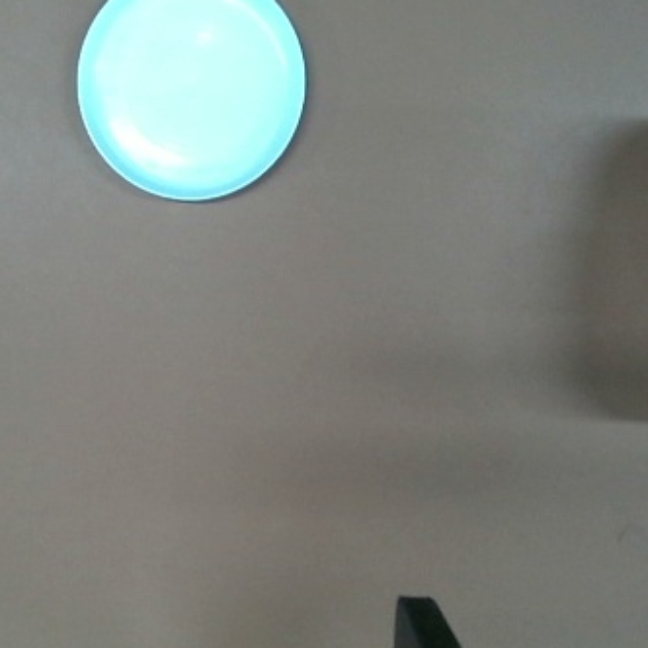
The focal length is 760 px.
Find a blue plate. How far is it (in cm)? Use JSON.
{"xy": [194, 57], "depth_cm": 61.9}
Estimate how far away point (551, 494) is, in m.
0.677
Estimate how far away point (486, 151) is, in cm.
63.1
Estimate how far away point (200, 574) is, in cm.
69.7
